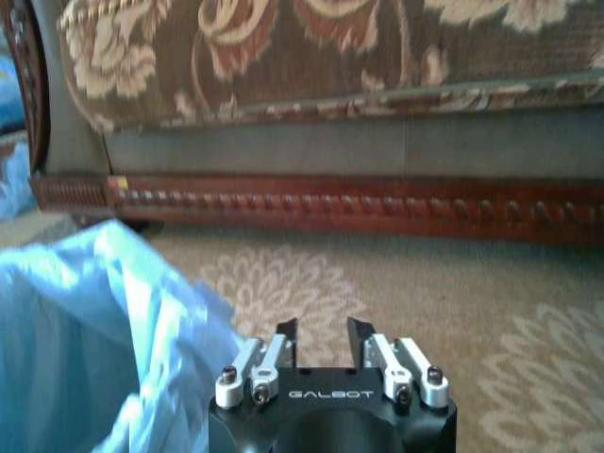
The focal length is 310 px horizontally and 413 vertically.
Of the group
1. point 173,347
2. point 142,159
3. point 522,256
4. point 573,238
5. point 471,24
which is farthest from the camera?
point 142,159

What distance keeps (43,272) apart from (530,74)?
1.714 ft

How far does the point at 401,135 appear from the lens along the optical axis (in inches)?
20.77

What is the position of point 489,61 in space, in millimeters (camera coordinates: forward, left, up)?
(379, -229, 159)

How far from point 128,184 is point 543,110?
0.82 m

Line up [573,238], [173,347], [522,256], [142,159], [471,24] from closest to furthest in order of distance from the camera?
[173,347], [471,24], [573,238], [522,256], [142,159]

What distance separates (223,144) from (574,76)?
55.6cm

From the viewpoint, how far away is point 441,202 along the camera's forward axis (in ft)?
1.77

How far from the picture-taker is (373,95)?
43.3 cm

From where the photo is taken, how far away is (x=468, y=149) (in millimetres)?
508

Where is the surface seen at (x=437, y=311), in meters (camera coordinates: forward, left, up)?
(0.538, -0.233, -0.105)

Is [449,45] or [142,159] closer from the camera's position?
[449,45]

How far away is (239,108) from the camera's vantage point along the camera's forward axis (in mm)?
497

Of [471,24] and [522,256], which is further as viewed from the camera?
[522,256]

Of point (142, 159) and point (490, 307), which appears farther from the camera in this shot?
point (142, 159)

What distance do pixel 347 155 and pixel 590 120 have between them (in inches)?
14.28

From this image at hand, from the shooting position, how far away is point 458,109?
426mm

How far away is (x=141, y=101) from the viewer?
0.54 m

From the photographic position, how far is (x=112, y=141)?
69.8cm

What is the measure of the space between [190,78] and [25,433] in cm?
40.9

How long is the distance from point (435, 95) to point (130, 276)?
0.39m

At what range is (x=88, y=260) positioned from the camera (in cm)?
23.0

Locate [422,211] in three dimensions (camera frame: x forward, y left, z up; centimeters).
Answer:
(55.1, -21.1, 2.8)
